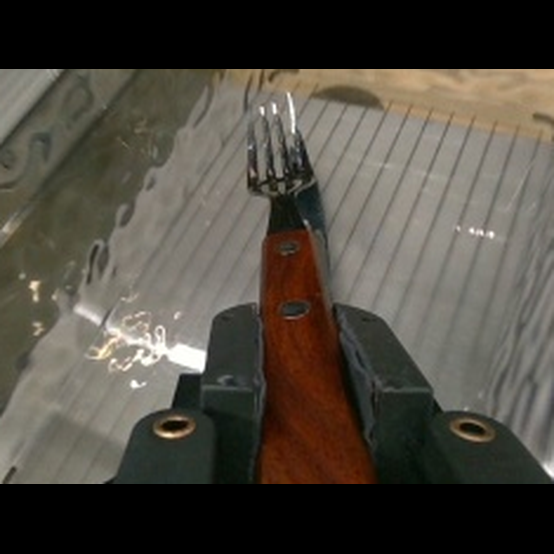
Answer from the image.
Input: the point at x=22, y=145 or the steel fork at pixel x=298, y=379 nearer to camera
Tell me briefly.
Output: Looks like the steel fork at pixel x=298, y=379.
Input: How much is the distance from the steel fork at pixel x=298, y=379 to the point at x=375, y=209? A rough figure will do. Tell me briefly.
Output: I'd say 16 cm.
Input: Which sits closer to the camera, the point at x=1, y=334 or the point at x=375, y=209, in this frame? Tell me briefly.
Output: the point at x=1, y=334
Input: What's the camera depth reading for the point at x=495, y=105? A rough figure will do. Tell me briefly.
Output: Close to 25 cm.
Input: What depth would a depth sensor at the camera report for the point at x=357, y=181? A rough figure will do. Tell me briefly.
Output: The depth is 24 cm.
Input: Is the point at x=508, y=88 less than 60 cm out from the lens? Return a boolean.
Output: True
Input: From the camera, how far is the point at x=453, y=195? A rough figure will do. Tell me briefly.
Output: Depth: 24 cm.
